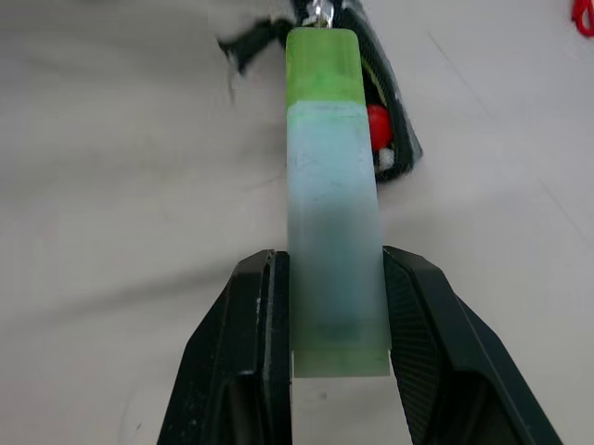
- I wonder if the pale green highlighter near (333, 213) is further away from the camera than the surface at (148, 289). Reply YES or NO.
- NO
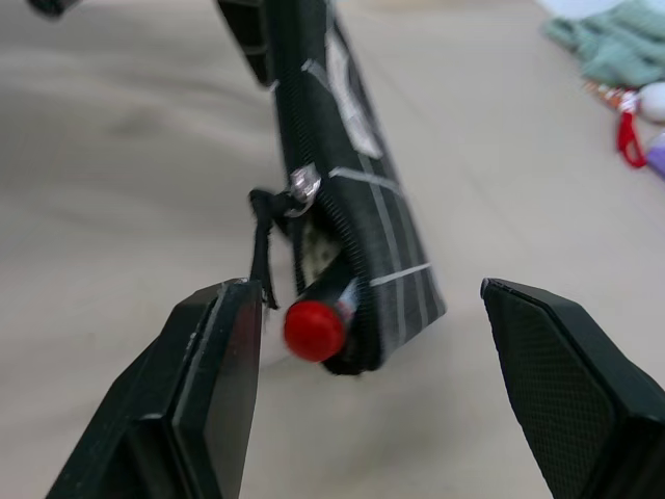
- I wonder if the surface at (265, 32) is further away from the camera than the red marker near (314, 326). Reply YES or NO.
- YES
